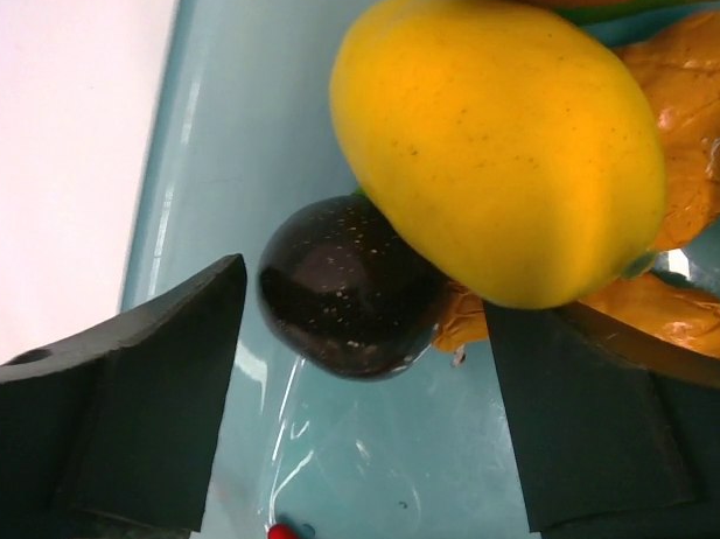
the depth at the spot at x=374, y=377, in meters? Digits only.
0.139
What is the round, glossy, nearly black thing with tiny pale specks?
A dark fruit, likely a plum
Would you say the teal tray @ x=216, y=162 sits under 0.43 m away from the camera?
yes
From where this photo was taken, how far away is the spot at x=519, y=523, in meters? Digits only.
0.194
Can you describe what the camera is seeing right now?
A gripper with two dark fingers is reaching over a shiny light teal tray. In it are a big yellow fruit, a round dark fruit partly tucked behind it, and some wrinkled orange-brown items on the right. A small bit of something red shows at the bottom edge, and the surface to the left of the tray is pale.
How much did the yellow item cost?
The photo doesn't show its price, so I can't tell.
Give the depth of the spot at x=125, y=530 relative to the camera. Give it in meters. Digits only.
0.084
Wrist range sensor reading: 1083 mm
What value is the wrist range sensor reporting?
1083 mm
